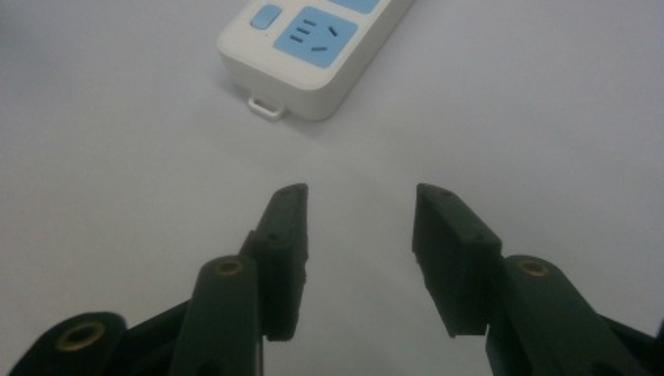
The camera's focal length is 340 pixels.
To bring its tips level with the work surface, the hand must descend 2.3 inches.
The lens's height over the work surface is 6.6 inches.
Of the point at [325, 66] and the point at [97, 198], the point at [325, 66] is higher.
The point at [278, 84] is 1.0 inches above the work surface.
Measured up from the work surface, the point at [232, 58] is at 1.1 inches.
